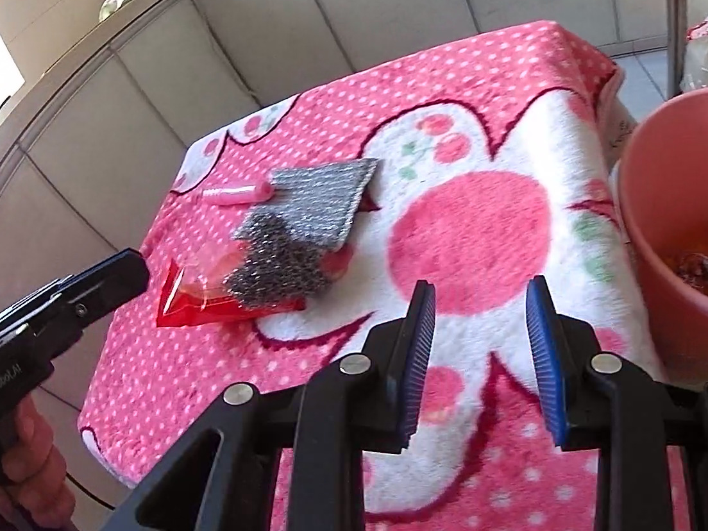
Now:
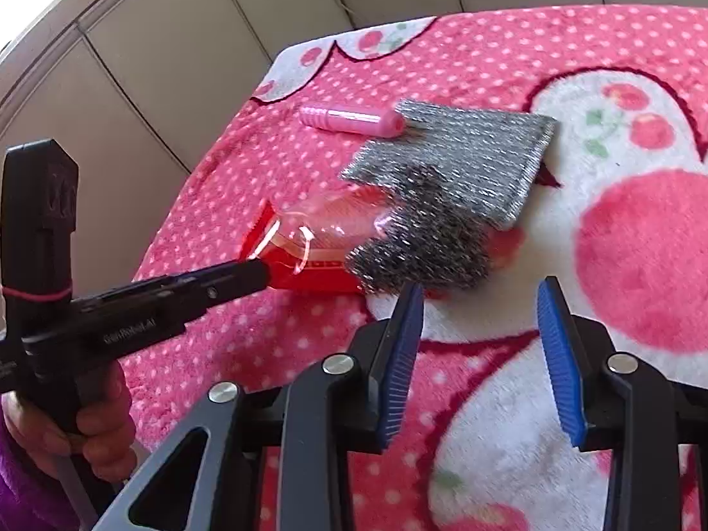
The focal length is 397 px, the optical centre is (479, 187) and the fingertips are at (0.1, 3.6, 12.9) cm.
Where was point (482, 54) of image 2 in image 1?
[331, 119]
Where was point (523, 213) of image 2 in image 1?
[351, 235]
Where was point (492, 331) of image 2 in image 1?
[335, 324]
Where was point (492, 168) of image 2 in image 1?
[328, 208]
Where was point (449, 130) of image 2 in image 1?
[303, 186]
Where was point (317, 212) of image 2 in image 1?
[217, 266]
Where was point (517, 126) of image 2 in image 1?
[348, 172]
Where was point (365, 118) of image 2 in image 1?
[244, 190]
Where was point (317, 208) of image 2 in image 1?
[217, 264]
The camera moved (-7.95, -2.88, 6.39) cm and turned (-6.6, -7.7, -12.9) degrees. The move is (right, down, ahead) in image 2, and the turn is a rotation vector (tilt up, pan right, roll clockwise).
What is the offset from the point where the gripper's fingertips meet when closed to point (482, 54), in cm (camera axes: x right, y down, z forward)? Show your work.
Same point in image 1: (331, 119)
Lens distortion: too large to triangulate
Estimated depth ≈ 32.9 cm
Right of the camera ≈ 0.3 cm
Down from the camera ≈ -11.5 cm
From the fingertips = (right, down, depth) - fingertips = (0.3, -11.5, 32.9) - (0.1, 3.6, 12.9) = (0.2, -15.1, 20.0) cm
Between the fingers? no
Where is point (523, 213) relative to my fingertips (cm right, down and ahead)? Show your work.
Same point in image 1: (351, 235)
Lens distortion: small
Corrected for the turn = (351, 235) rotated by (6.6, 7.7, 12.9) degrees = (406, 166)
Parallax in x = 406 - 523 = -117 px
Pixels from centre = 406 - 479 = -73 px
Depth = (focal length · move right - pixels from centre · move ahead) / parallax = (397 · (-7.95) - (-73) · 6.39) / (-117) = (-3156.15 - (-466.47)) / (-117) = -2689.68 / (-117) = 23.0 cm
Right of the camera = (x - centre x) · depth / focal length = (523 - 479) · 23.0 / 397 = 2.5 cm
Down from the camera = (y - centre y) · depth / focal length = (213 - 187) · 23.0 / 397 = 1.5 cm
From the fingertips = (right, down, depth) - fingertips = (2.5, 1.5, 23.0) - (0.1, 3.6, 12.9) = (2.4, -2.1, 10.1) cm
Between the fingers? no
